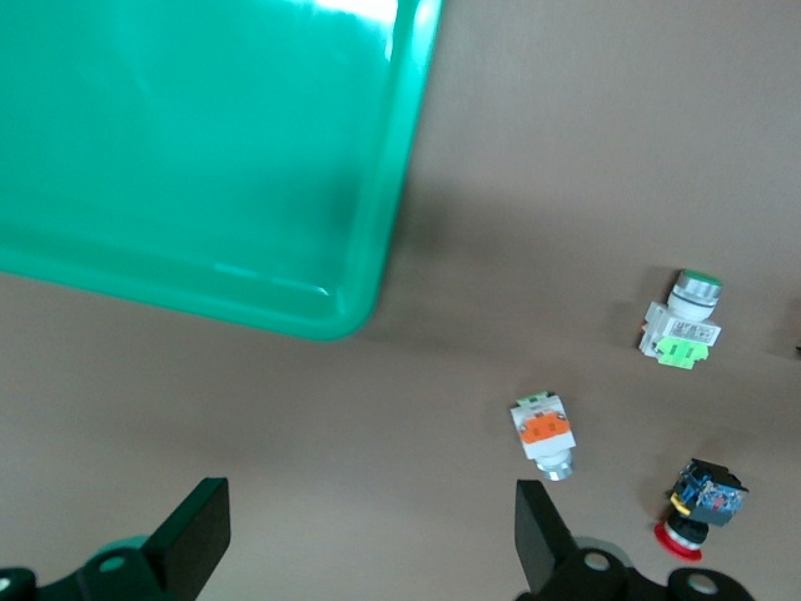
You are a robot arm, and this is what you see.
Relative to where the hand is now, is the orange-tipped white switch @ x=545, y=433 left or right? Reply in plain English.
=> right
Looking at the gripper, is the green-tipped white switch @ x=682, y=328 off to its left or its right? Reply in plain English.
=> Looks like right.
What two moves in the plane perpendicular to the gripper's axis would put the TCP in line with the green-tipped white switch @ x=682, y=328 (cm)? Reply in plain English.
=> The alignment correction needed for the green-tipped white switch @ x=682, y=328 in the gripper frame is 19.4 centimetres right and 3.4 centimetres up.
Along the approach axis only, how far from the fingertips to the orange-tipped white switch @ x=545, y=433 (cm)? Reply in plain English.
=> About 18.5 centimetres, forward only.
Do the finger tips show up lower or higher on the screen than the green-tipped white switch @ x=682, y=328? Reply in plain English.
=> The finger tips are lower in the camera image.
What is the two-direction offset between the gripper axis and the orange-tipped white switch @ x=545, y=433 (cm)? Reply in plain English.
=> Move the gripper 11.2 centimetres right and 4.7 centimetres down.
